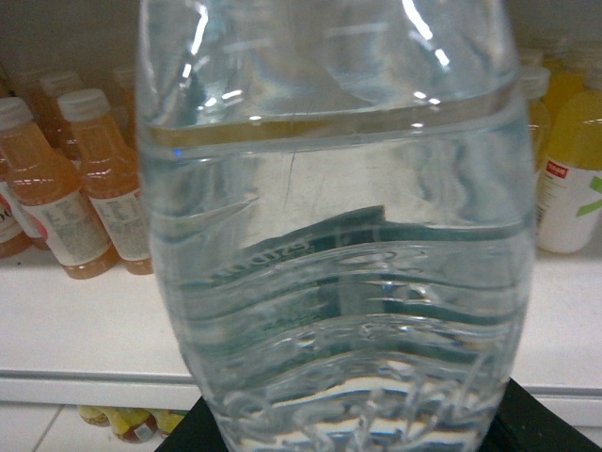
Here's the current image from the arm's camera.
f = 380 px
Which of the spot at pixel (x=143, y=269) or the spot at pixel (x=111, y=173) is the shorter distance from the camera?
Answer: The spot at pixel (x=111, y=173).
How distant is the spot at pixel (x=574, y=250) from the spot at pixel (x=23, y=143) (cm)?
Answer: 56.4 centimetres.
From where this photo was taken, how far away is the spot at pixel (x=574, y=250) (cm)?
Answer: 39.6 centimetres.
